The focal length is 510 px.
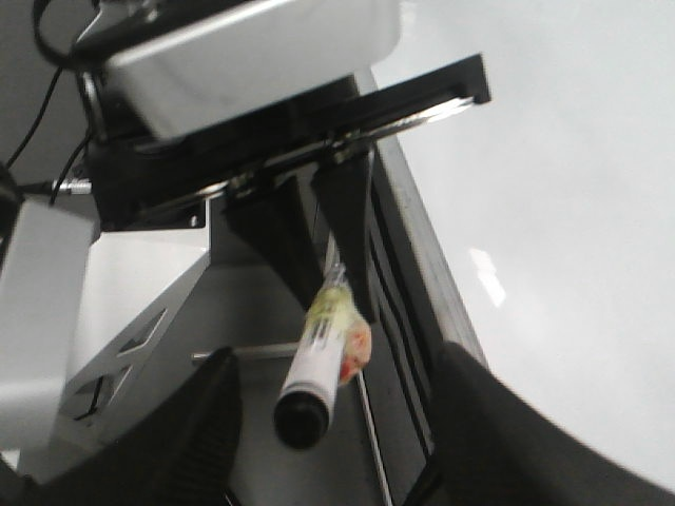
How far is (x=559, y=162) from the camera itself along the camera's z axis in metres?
0.336

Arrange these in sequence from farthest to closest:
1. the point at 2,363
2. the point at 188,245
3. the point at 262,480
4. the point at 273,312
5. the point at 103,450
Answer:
the point at 273,312 > the point at 262,480 > the point at 188,245 > the point at 2,363 > the point at 103,450

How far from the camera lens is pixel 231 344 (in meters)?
1.322

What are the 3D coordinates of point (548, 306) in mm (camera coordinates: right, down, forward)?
(119, 37, 299)

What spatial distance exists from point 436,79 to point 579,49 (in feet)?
0.789

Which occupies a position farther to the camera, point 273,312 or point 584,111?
point 273,312

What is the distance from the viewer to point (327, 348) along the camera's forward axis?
157 mm

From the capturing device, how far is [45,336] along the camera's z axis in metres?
0.136

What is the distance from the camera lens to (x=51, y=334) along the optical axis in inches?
5.39

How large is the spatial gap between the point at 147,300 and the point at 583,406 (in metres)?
0.367

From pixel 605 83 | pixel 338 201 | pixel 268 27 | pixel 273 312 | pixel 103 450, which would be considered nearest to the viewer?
pixel 103 450

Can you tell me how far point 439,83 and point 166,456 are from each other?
15.5cm

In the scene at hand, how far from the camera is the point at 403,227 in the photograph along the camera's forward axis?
15.51 inches

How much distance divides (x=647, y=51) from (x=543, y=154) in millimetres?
89

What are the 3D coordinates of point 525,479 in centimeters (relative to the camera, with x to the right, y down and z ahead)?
(2.3, 3.0, 6.6)

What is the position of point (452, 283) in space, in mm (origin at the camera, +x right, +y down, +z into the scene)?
(74, 28, 346)

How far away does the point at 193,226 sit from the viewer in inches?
19.34

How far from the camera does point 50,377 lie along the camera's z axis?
0.130 meters

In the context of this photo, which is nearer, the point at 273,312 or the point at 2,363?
the point at 2,363

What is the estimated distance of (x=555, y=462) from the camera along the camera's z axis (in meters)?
0.070

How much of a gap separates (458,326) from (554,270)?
6.6cm

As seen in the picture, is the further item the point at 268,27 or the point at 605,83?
the point at 605,83

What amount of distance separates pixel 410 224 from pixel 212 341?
105.0 centimetres
